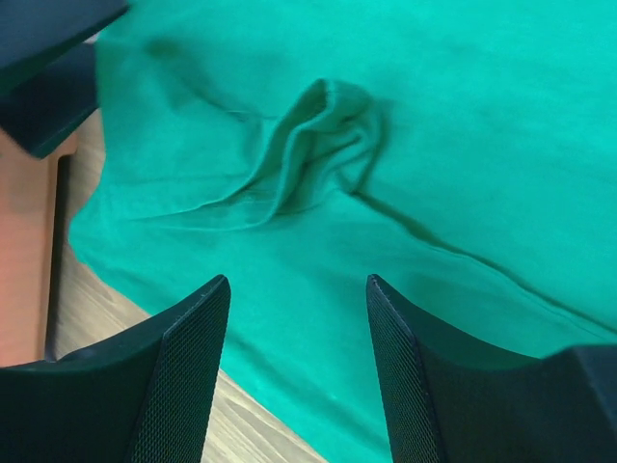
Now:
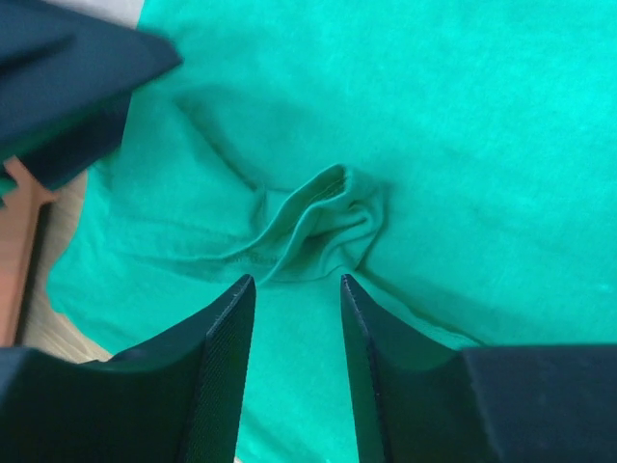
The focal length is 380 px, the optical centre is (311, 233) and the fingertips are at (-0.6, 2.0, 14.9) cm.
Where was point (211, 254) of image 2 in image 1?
[212, 199]
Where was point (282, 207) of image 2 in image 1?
[270, 138]
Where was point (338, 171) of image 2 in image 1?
[321, 87]
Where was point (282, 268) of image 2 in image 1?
[285, 200]
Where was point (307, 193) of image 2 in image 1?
[292, 118]
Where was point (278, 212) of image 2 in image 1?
[266, 144]
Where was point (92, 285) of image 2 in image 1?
[109, 236]
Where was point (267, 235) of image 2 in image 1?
[261, 170]
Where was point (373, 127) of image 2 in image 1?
[369, 32]
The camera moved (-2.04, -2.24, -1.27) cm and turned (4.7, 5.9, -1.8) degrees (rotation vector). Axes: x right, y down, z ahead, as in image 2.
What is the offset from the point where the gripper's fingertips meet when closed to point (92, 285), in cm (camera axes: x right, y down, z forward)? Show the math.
Match in image 1: (109, 236)
Lens distortion: small
Without the rotation = (109, 236) rotated by (-4.7, -5.9, 1.8) degrees = (54, 261)
Shift in x = 54 − 92 = -38 px
Pixels from centre = 54 − 311 = -257 px
Depth = (focal length × move right − pixels from centre × move ahead) ÷ shift = (380 × (-2.04) − (-257) × (-1.27)) ÷ (-38) = (-775.2 − 326.39) ÷ (-38) = -1101.59 ÷ (-38) = 29.0 cm
Right of the camera ≈ -17.0 cm
Down from the camera ≈ 4.0 cm
Offset = (right, down, depth) − fingertips = (-17.0, 4.0, 29.0) − (-0.6, 2.0, 14.9) = (-16.4, 2.0, 14.1) cm
If I closed now, would that point be between the fingertips? no
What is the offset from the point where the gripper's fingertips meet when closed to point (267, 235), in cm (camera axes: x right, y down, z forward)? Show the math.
Match in image 1: (261, 170)
Lens distortion: small
Without the rotation = (261, 170) rotated by (-4.7, -5.9, 1.8) degrees = (223, 199)
Shift in x = 223 − 267 = -44 px
Pixels from centre = 223 − 311 = -88 px
Depth = (focal length × move right − pixels from centre × move ahead) ÷ shift = (380 × (-2.04) − (-88) × (-1.27)) ÷ (-44) = (-775.2 − 111.76) ÷ (-44) = -886.96 ÷ (-44) = 20.2 cm
Right of the camera = (x − centre x) × depth ÷ focal length = (267 − 311) × 20.2 ÷ 380 = -2.3 cm
Down from the camera = (y − centre y) × depth ÷ focal length = (235 − 233) × 20.2 ÷ 380 = 0.1 cm
Offset = (right, down, depth) − fingertips = (-2.3, 0.1, 20.2) − (-0.6, 2.0, 14.9) = (-1.7, -1.9, 5.3) cm
If I closed now, would that point be between the fingertips? no
